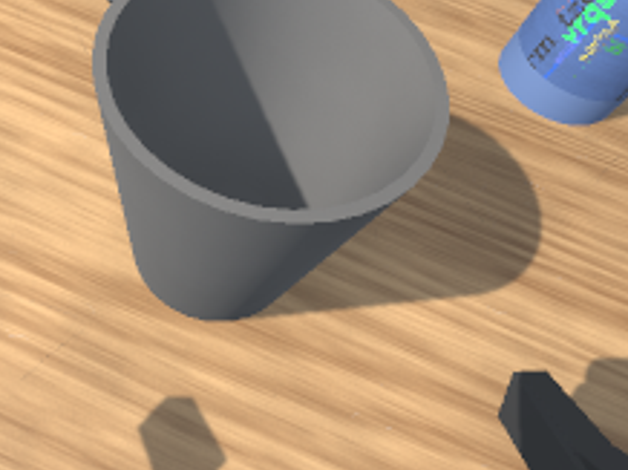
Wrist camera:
How far away from the viewer does the spot at pixel x=375, y=131 sit?
A) 3 inches B) 4 inches C) 7 inches
-> C
Between the cup near x=257, y=119 and the spot at pixel x=600, y=85, which is at greater depth?
A) the cup near x=257, y=119 B) the spot at pixel x=600, y=85
-> B
How far back from the lens is the spot at pixel x=243, y=448?
A) 4 inches B) 7 inches
-> B
How far does the camera sit from the spot at pixel x=312, y=165?
A) 25 inches B) 8 inches C) 14 inches
-> B
Find which of the spot at pixel x=105, y=76 and the spot at pixel x=41, y=462 lies farther from the camera.
A) the spot at pixel x=41, y=462 B) the spot at pixel x=105, y=76
-> A
Estimate the distance from the camera to the spot at pixel x=277, y=258.
A) 8 inches B) 5 inches C) 12 inches D) 4 inches
-> B
Roughly how far is the spot at pixel x=600, y=85 from the cup near x=257, y=119 in the actual scene?
A) 6 inches B) 8 inches
-> A
I want to know how far the spot at pixel x=41, y=462 is from the spot at pixel x=105, y=76.
A) 37 inches B) 18 inches C) 4 inches D) 9 inches
-> C
